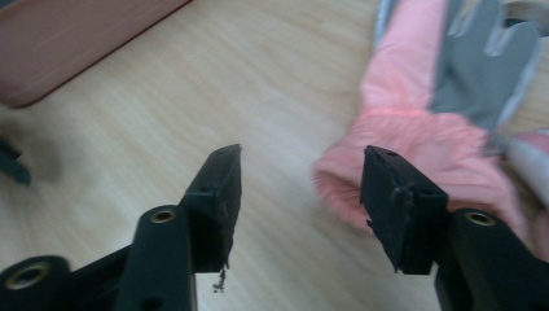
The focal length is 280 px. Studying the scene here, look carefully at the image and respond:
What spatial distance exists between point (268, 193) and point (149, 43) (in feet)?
0.682

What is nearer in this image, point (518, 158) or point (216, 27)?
point (518, 158)

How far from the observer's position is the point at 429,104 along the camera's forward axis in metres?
0.162

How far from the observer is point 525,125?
0.190 metres

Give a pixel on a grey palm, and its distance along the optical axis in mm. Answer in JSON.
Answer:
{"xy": [469, 79], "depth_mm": 171}

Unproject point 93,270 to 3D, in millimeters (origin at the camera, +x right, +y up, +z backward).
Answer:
(-39, -25, -61)

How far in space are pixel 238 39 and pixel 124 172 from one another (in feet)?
0.520

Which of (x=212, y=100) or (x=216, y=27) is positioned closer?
(x=212, y=100)

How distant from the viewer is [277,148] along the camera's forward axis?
0.202m

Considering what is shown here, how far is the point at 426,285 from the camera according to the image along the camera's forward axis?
0.149m

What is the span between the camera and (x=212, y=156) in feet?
0.310

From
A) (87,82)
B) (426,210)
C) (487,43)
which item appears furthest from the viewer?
(87,82)

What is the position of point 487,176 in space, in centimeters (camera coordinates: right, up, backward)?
(9.5, -1.0, -12.4)

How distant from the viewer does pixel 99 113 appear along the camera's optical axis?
0.789ft

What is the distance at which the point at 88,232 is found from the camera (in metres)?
0.186

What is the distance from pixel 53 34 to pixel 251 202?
0.720 feet

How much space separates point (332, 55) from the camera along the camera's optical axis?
245mm

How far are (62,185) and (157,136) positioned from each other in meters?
0.076
